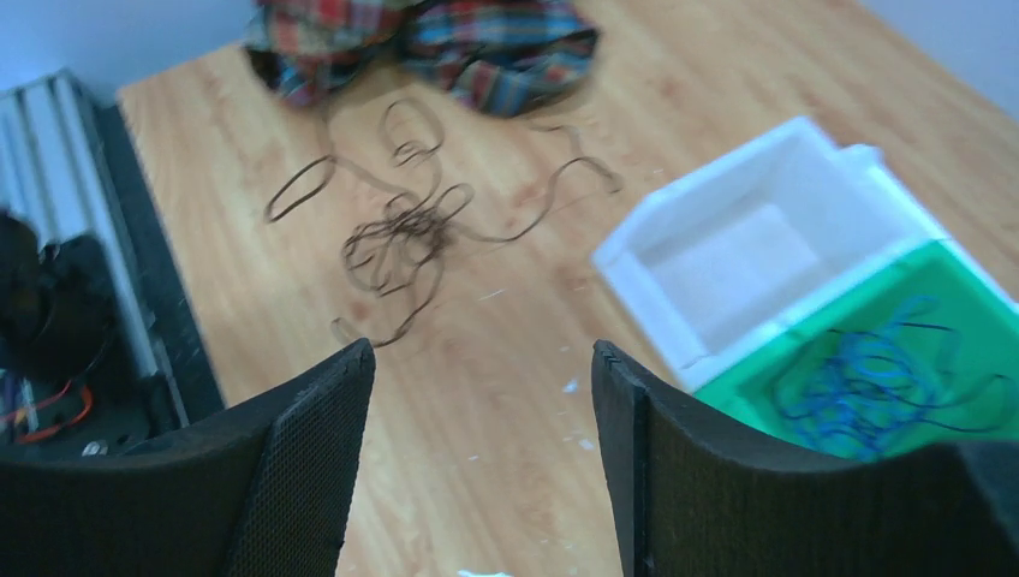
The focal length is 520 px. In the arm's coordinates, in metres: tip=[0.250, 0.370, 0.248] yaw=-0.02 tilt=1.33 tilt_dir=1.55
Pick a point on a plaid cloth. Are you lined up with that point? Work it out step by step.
Plaid cloth: pixel (504, 51)
Where the gripper would land if it went straight down: (500, 464)
Gap right in the image ≈ 0.001 m
Gap up in the image ≈ 0.343 m
Image right, in the arm's axes = (cos(yaw), sin(yaw)) = (cos(-0.02), sin(-0.02)) = (1.000, -0.020)
Image up, in the arm's axes = (-sin(yaw), cos(yaw)) = (0.020, 1.000)
Move = gap right · image right + gap up · image up = 0.001 · (1.000, -0.020) + 0.343 · (0.020, 1.000) = (0.008, 0.343) m
Goal = tip + move = (0.250, 0.370) + (0.008, 0.343) = (0.258, 0.713) m
Distance to move = √(0.008² + 0.343²) = 0.343 m
Lined up (within 0.02 m)? 0.343 ≥ 0.02, so no
